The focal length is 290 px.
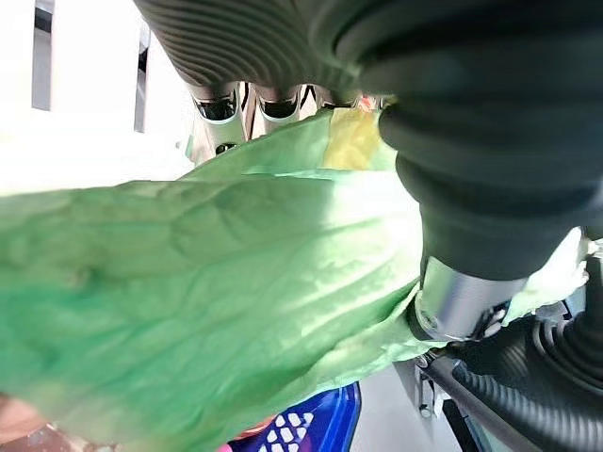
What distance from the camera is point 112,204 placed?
3.76 inches

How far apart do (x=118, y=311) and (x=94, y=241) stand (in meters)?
0.02

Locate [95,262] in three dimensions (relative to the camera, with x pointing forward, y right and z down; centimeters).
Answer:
(9.2, -6.6, 0.6)

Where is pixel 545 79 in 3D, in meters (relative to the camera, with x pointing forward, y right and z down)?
(0.042, 0.034, -0.024)

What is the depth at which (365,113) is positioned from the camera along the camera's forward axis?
0.408ft

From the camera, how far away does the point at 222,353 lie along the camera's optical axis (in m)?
0.10

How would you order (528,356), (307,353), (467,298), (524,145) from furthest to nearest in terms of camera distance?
(528,356), (307,353), (467,298), (524,145)

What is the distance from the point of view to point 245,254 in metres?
0.11

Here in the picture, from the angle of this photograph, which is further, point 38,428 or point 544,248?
point 38,428

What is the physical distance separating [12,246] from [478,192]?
124 mm

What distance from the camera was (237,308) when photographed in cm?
10.5

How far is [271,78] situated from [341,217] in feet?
0.19

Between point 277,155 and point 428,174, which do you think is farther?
point 277,155

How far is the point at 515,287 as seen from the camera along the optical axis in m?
0.08

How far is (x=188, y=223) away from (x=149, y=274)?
21mm

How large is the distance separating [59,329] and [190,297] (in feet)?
0.12

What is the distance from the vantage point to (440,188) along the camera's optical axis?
0.07m

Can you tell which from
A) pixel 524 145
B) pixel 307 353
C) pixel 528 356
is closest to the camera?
pixel 524 145

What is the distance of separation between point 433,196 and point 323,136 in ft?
0.24

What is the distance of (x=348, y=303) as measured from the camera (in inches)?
4.48

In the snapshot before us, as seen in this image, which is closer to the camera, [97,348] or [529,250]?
[529,250]

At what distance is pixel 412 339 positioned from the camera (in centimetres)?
11.3

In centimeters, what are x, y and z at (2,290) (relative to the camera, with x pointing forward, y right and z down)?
(8.3, -8.7, 1.3)
